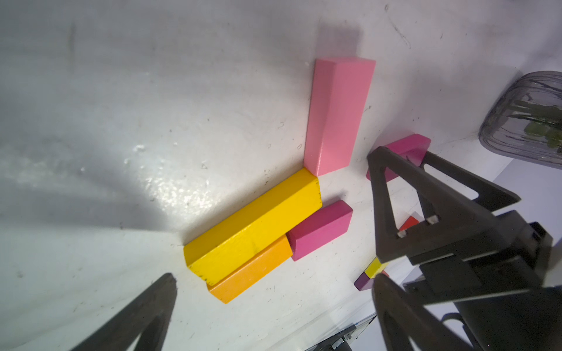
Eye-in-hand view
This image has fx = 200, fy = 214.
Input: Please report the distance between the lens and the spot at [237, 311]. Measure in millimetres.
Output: 187
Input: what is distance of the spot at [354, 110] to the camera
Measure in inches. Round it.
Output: 4
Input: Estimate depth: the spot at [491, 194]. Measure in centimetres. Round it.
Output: 16
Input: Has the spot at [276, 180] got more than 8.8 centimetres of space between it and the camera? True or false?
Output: true
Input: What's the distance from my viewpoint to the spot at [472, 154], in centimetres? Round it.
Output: 32
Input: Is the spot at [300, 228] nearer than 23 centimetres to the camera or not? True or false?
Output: true
